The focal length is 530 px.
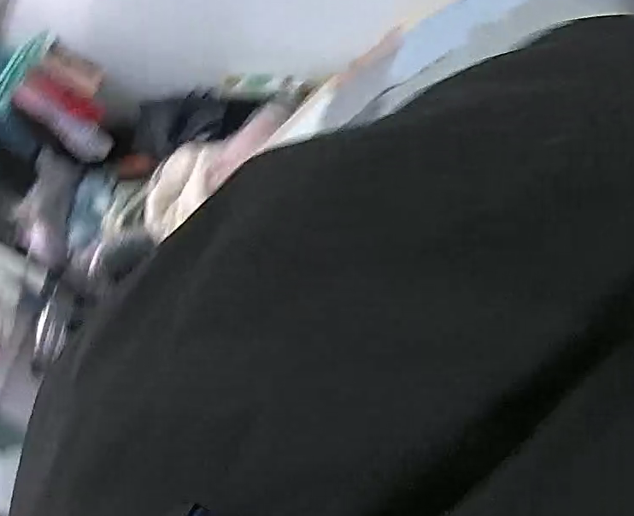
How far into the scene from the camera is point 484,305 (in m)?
0.111

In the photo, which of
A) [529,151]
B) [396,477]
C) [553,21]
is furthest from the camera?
[553,21]

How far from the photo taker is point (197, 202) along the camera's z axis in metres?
1.727

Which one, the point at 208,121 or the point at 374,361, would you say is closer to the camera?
the point at 374,361

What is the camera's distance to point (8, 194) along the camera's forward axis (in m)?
1.747

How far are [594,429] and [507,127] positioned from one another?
76 millimetres

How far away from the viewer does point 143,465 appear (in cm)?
12.0

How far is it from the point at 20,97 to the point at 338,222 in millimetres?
1858

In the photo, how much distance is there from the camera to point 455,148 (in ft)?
0.412

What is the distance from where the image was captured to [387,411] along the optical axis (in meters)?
0.105

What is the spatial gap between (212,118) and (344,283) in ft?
5.831

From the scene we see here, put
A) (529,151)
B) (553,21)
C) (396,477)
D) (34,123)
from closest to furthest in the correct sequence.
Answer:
(396,477) → (529,151) → (553,21) → (34,123)

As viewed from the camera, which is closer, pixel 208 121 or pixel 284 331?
pixel 284 331

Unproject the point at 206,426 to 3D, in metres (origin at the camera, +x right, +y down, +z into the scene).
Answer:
(-0.027, 0.038, 0.118)

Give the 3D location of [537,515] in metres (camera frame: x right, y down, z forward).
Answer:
(0.043, 0.051, 0.089)

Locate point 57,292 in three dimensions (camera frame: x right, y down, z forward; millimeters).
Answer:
(-903, 77, 1664)

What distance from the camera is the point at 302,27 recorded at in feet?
5.394

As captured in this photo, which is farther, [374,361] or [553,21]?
[553,21]

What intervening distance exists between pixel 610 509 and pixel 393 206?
0.084 m

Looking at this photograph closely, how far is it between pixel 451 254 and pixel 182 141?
5.904 ft

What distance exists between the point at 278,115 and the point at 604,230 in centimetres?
169.6

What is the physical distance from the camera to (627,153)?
113mm

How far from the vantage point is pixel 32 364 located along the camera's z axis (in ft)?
6.417
